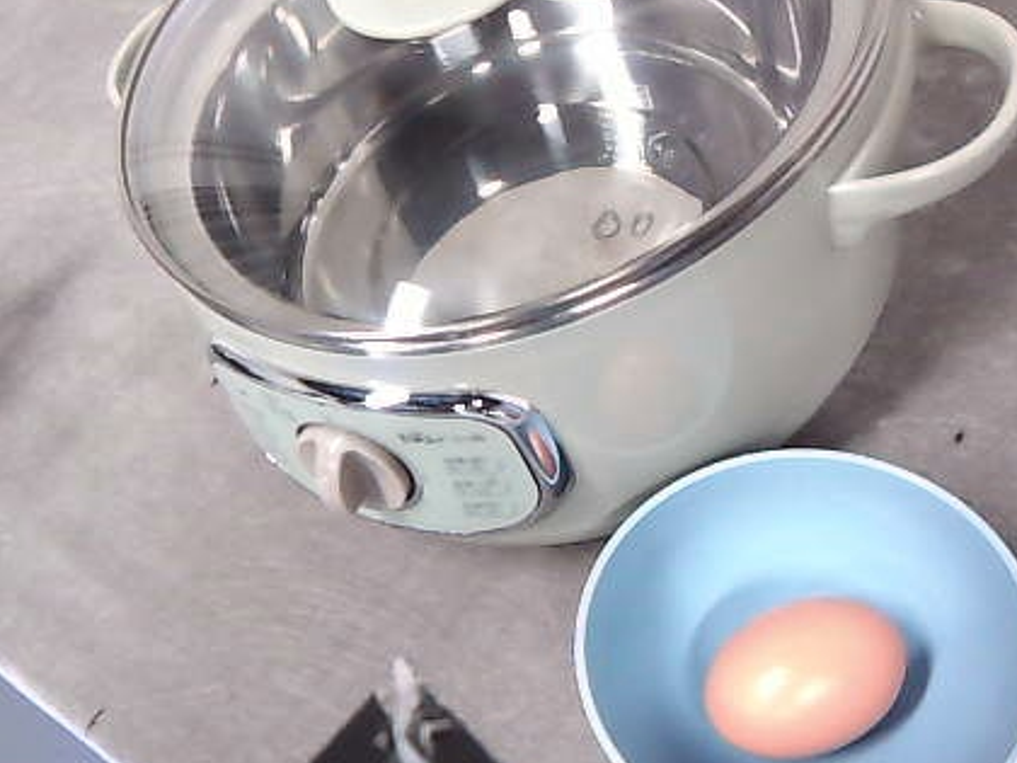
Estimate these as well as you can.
If I poke the steamer on its left side, will it slide toward the centre of the photo?
Options: yes | no
no
If the gripper is at the image centre, which way, right or left, must it move in the image to reach the steamer?
Options: right | left
right
Is the statement that the blue plate seen at 674,706 outsizes the brown egg seen at 805,674 in real life untrue?
Options: no | yes
no
Suppose a life-size photo of the brown egg seen at 805,674 is scaled to the real-world size of the blue plate seen at 674,706. Does it get enlarged?
Options: no | yes
yes
